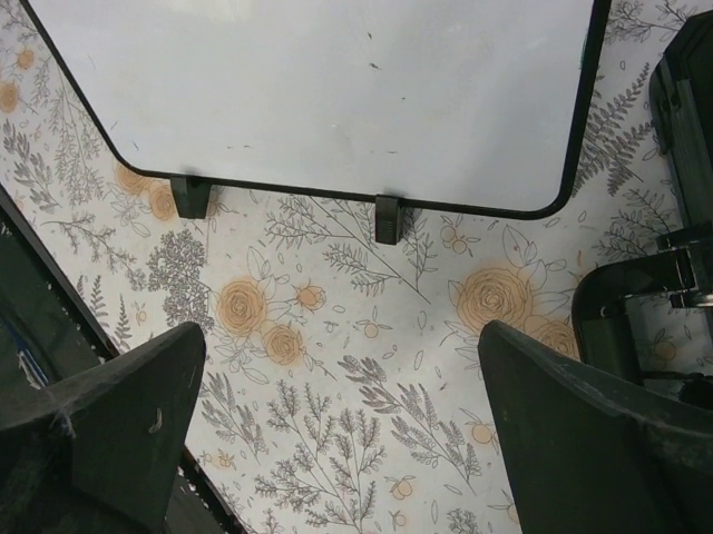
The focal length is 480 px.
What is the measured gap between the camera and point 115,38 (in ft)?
0.869

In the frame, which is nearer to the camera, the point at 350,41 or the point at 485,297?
the point at 350,41

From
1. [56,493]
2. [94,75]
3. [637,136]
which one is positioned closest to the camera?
[56,493]

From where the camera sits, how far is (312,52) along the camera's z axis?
0.748 ft

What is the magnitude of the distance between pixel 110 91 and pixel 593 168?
0.952 ft

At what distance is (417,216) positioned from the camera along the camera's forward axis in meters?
0.300

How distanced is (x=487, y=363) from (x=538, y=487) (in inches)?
1.64

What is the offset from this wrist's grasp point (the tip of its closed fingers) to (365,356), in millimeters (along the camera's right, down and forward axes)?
(11, 37, 160)

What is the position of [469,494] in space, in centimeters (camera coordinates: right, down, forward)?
(6.7, 13.5, 28.4)

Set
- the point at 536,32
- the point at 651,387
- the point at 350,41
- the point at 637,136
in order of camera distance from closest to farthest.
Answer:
the point at 536,32 < the point at 350,41 < the point at 651,387 < the point at 637,136

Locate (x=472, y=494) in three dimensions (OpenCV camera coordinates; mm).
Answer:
(68, 134, 283)

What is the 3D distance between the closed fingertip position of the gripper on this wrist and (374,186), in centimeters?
14.1

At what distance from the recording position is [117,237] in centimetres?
38.4

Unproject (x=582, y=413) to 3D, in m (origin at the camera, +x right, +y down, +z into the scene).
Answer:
(0.040, 0.026, 0.086)

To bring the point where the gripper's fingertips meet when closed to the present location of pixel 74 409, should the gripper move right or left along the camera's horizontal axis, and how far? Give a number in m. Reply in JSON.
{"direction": "left", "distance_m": 0.042}

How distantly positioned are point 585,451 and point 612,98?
24.1cm

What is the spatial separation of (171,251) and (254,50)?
184 millimetres

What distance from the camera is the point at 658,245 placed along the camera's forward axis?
8.66 inches

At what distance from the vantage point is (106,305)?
386mm

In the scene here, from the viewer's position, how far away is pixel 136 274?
376 mm

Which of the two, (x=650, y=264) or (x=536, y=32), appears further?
(x=650, y=264)

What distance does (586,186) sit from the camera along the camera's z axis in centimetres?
26.8

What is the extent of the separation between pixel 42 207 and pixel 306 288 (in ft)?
0.881

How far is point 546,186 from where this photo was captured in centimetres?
23.5

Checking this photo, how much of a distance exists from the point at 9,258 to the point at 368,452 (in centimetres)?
36.8

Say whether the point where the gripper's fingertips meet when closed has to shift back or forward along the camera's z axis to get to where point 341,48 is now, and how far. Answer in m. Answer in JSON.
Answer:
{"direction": "forward", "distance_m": 0.072}

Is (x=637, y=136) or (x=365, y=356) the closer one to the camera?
(x=637, y=136)
